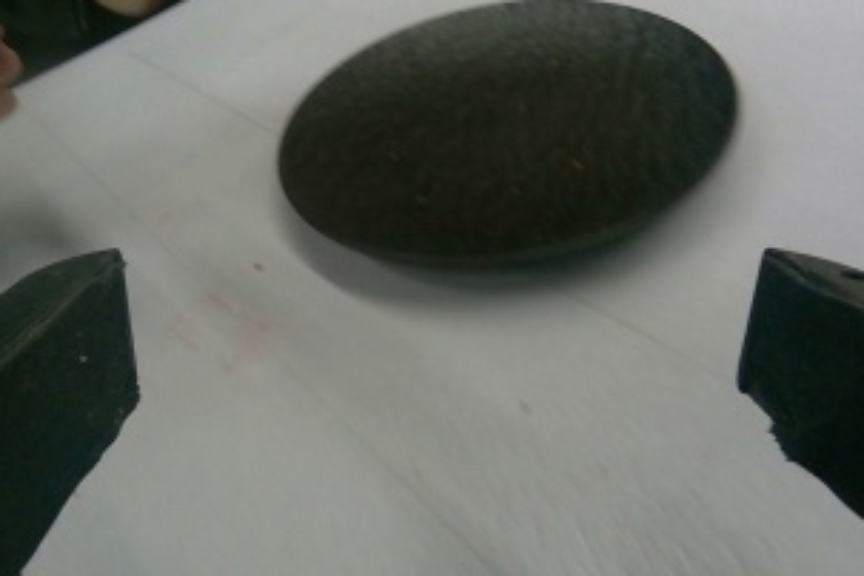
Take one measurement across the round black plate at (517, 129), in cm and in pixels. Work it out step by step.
True span ≈ 20.0 cm
Edge pixels: (286, 134), (731, 134)
Span in pixels = 731 − 286 = 445 px
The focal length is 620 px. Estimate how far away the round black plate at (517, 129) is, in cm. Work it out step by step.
Depth = focal length × true span ÷ span in pixels = 620 × 20.0 ÷ 445 = 27.9 cm
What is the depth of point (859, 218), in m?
0.224
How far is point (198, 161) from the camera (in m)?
0.366
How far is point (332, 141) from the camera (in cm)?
31.6
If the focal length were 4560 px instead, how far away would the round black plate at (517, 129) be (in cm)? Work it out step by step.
Depth = focal length × true span ÷ span in pixels = 4560 × 20.0 ÷ 445 = 204.9 cm
